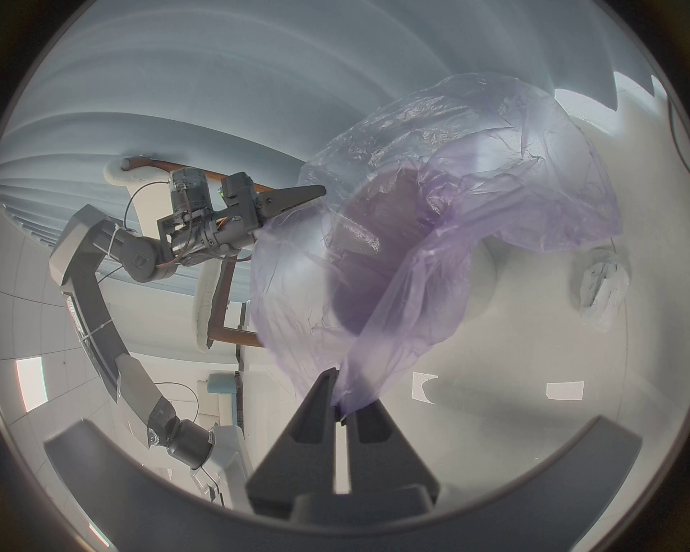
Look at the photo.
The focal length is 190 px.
What is the depth value of the surface at (208,170)?
Answer:
36.4 centimetres
Depth of the surface at (484,298) from the viewer?
Answer:
28.5 centimetres
I'd like to know the distance between the surface at (484,298) and the surface at (208,170).
Answer:
66.9 centimetres
